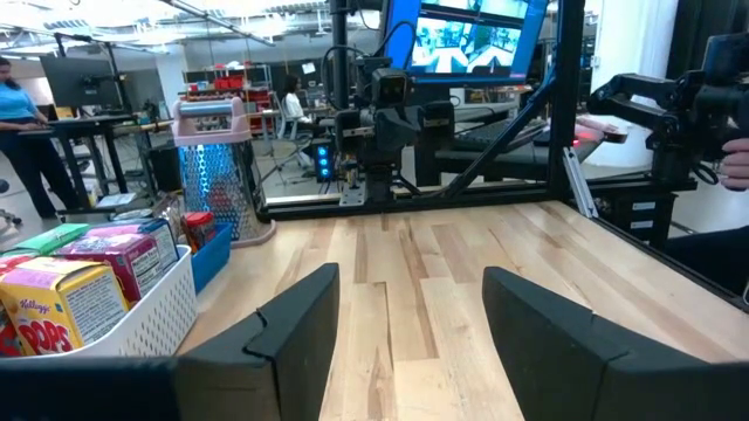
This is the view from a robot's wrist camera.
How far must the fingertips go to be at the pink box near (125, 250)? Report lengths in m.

The pink box near (125, 250) is 0.308 metres away.

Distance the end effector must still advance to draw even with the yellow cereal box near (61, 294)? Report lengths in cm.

Roughly 13.4 centimetres ahead of the tips.

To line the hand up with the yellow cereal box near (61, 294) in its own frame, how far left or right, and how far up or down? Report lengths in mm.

Move the gripper 236 millimetres to the left and 90 millimetres down.

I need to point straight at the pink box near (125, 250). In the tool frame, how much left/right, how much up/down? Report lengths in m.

In the end effector's frame, pointing the fingers straight at the pink box near (125, 250) calls for a shift of 0.225 metres to the left and 0.083 metres down.

